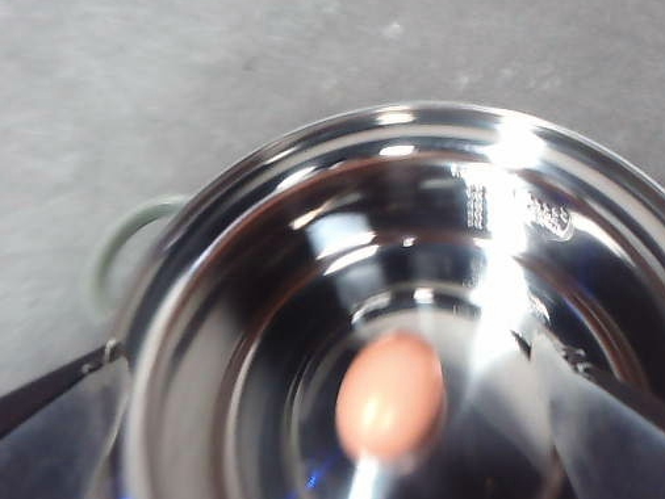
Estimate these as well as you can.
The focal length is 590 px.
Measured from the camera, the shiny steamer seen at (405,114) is 24.5 cm away.
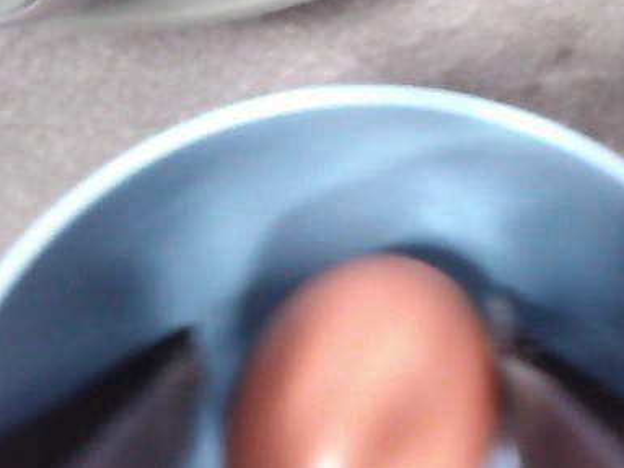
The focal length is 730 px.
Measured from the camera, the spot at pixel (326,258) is 14.0 cm away.
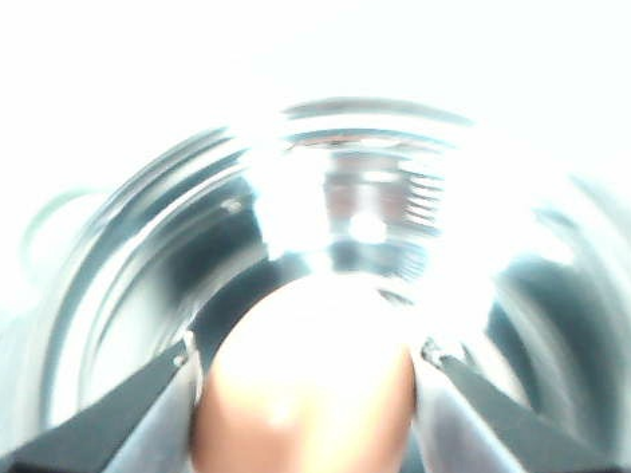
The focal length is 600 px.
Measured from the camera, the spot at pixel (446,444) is 11.4 cm away.
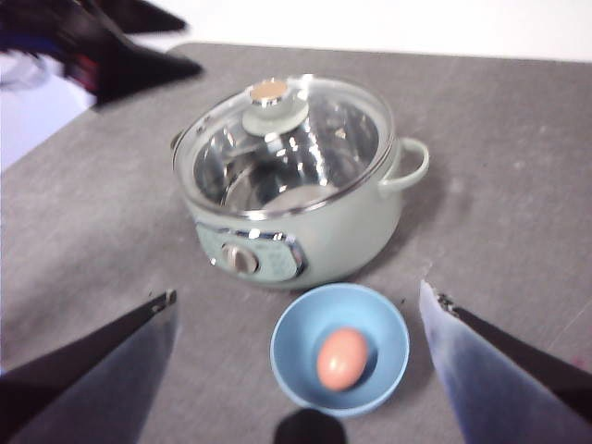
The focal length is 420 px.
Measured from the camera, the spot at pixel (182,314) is 47.8 cm away.
